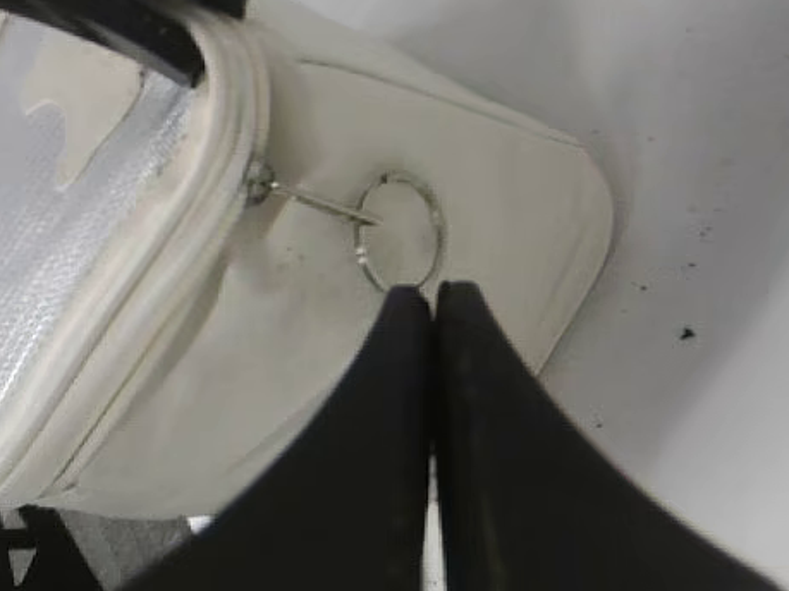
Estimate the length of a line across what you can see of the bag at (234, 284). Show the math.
Physical size ≈ 12.3 cm
Edge pixels: (157, 517), (323, 19)
Size in pixels = √((323 − 157)² + (517 − 19)²) = 525 px
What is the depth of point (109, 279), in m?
0.166
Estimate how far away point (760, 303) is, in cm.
21.3
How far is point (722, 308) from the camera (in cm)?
21.9
